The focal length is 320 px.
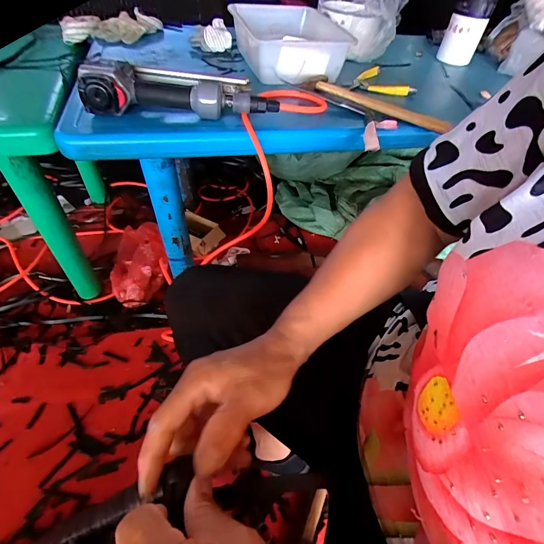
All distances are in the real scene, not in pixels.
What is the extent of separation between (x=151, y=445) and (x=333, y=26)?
862 millimetres

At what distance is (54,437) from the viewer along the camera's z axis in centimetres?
65.1

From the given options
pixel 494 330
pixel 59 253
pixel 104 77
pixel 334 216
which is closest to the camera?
pixel 494 330

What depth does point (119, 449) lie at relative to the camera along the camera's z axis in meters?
0.639

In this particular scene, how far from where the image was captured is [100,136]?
0.466 m

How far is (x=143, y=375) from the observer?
734 mm

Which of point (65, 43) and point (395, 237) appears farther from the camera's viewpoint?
point (65, 43)

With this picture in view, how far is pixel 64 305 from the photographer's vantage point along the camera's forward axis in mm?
851

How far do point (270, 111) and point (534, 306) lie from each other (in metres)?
0.479

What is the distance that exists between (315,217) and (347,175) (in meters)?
0.188

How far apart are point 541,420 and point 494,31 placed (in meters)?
1.178

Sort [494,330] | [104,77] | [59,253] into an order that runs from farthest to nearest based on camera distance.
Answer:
1. [59,253]
2. [104,77]
3. [494,330]

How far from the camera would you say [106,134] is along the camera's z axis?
47.0 centimetres

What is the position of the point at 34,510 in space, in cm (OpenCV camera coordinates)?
(-41.8, 42.0, 57.3)

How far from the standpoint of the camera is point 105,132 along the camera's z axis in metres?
0.472

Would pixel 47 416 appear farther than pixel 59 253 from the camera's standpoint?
No

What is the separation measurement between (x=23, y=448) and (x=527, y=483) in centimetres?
82.1

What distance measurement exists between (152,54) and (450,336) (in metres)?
0.855

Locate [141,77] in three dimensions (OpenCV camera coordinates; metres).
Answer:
(-0.220, -0.329, 0.548)

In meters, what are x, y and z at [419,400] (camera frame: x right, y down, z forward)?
(0.094, 0.081, 0.206)

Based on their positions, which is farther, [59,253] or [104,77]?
[59,253]

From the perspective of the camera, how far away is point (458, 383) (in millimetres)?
172

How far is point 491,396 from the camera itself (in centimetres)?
14.9
